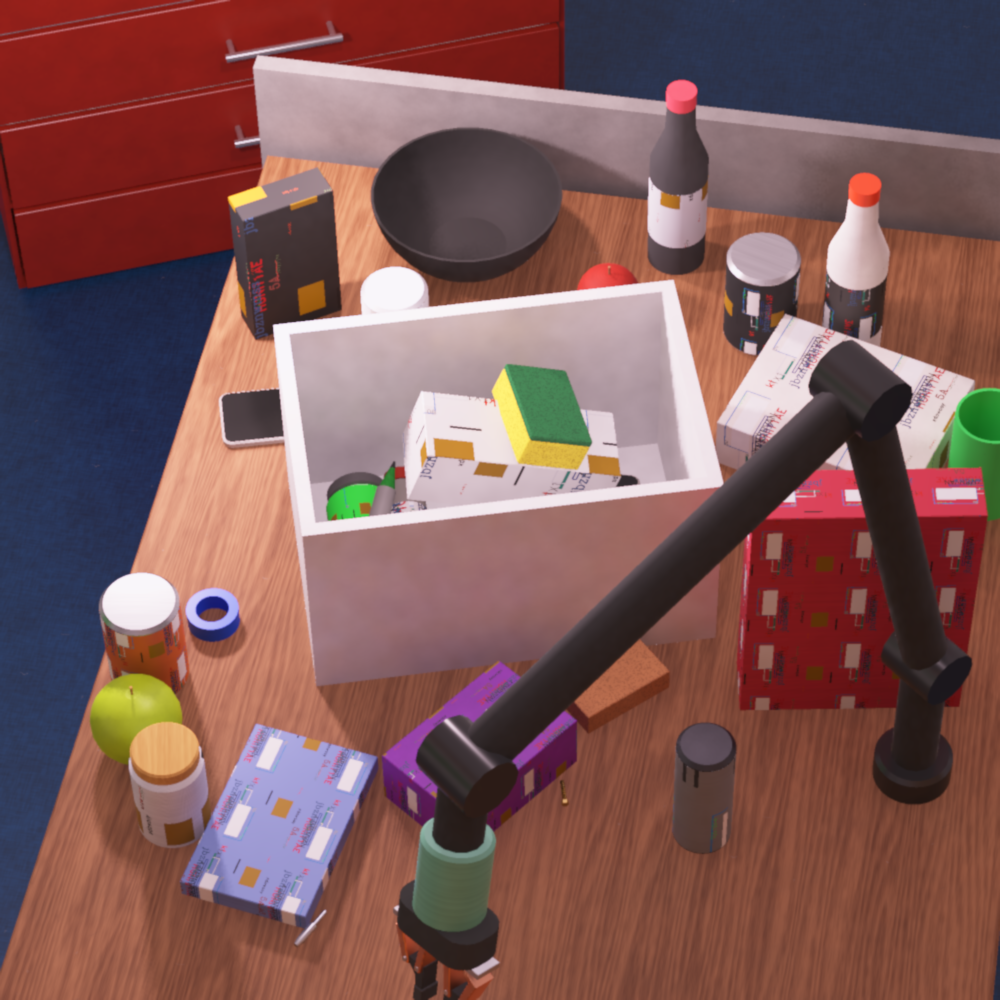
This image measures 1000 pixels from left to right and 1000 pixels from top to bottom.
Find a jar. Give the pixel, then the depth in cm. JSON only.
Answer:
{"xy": [169, 785], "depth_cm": 294.4}

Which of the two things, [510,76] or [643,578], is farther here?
[510,76]

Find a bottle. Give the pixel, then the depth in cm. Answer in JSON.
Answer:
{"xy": [678, 187], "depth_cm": 337.8}

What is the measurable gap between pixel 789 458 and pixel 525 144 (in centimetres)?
103.9

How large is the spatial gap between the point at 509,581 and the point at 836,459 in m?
0.38

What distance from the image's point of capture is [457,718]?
2.57m

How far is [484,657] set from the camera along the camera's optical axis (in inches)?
123.48

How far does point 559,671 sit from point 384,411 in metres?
0.73

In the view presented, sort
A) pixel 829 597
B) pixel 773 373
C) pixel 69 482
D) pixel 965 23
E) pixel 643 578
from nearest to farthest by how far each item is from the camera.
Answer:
pixel 643 578
pixel 829 597
pixel 773 373
pixel 69 482
pixel 965 23

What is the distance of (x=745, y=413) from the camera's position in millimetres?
3268

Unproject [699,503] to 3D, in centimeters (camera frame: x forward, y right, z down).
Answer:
(301.0, 18.0, 0.3)

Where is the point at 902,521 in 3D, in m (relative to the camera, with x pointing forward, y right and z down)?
(2.683, 0.323, 0.017)

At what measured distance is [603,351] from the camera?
3.21 m

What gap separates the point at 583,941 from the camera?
2946mm

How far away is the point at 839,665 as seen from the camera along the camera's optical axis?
3056mm

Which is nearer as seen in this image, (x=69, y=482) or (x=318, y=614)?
(x=318, y=614)

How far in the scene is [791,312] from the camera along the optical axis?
3365mm

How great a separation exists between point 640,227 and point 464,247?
188 mm

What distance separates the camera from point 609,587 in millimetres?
3083
